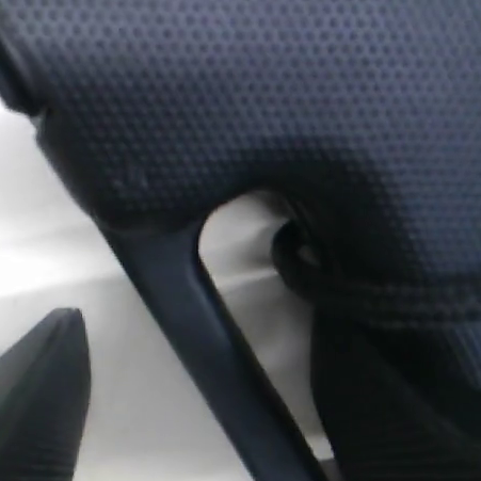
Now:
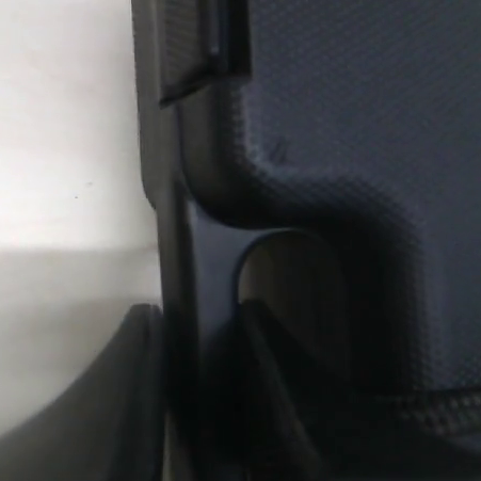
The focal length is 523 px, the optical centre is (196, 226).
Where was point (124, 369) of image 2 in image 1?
on the gripper
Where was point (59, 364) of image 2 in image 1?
out of view
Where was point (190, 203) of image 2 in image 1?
moved
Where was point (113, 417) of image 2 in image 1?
on the gripper
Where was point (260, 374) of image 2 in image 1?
on the gripper
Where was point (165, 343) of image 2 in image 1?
on the gripper
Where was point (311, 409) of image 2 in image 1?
on the gripper
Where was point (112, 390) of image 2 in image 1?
on the gripper
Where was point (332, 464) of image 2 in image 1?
on the gripper
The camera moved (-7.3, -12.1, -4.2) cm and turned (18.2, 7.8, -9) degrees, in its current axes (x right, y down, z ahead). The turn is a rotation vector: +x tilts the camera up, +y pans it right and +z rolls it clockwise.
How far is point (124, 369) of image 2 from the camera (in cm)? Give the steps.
Match in image 1: it moves with the camera, so can't triangulate
Depth ≈ 8.5 cm
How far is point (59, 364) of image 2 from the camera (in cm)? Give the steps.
Match in image 1: out of view, so can't triangulate
Depth ≈ 17.0 cm
